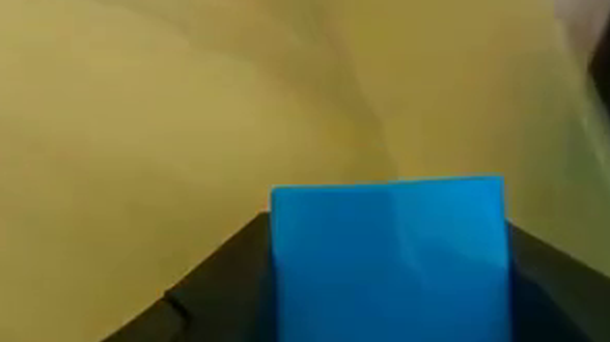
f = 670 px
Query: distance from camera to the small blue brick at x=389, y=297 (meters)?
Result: Approximately 0.085m
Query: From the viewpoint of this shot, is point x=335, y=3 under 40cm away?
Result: Yes
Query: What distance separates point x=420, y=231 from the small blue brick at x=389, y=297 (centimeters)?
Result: Approximately 0.9cm
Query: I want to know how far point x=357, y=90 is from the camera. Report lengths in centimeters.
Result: Approximately 16.5cm
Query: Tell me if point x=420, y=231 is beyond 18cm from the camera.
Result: No
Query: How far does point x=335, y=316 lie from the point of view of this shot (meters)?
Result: Approximately 0.085m
